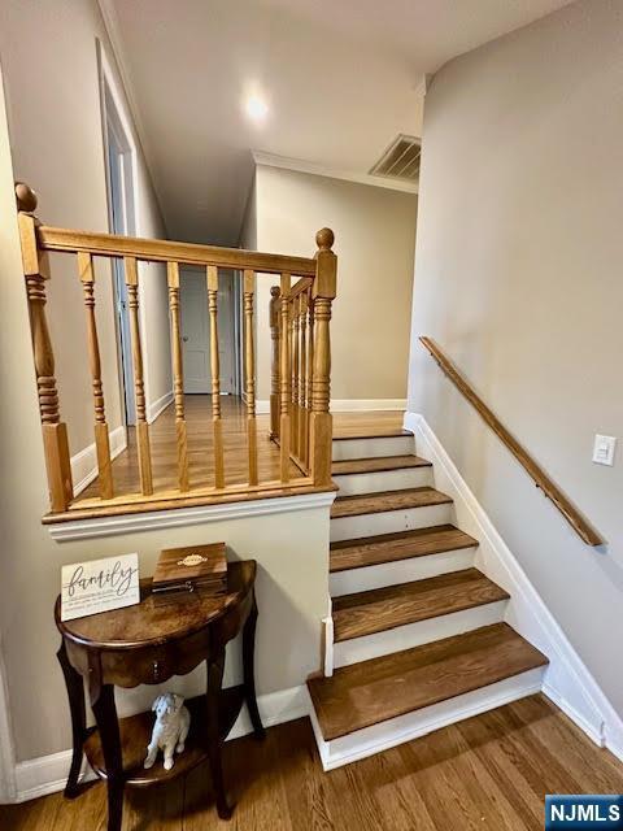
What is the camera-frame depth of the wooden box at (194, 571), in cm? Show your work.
Edge pixels: (155, 568), (228, 567)
True span across the line of sight ≈ 22.2 cm
Span in the image = √((228 − 155)² + (568 − 567)²) = 73 px
Focal length ≈ 360 px
Distance from the camera = focal length × true span ÷ span in the image = 360 × 22.2 ÷ 73 = 109.5 cm
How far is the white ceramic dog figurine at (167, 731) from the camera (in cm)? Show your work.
Edge pixels: (176, 693), (164, 769)
True span across the line of sight ≈ 23.9 cm
Span in the image = √((176 − 164)² + (769 − 693)²) = 77 px
Distance from the camera = focal length × true span ÷ span in the image = 360 × 23.9 ÷ 77 = 111.7 cm
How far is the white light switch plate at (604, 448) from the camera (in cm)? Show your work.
Edge pixels: (606, 435), (601, 465)
True span across the line of sight ≈ 11.9 cm
Span in the image = √((606 − 601)² + (465 − 435)²) = 30 px
Distance from the camera = focal length × true span ÷ span in the image = 360 × 11.9 ÷ 30 = 142.8 cm
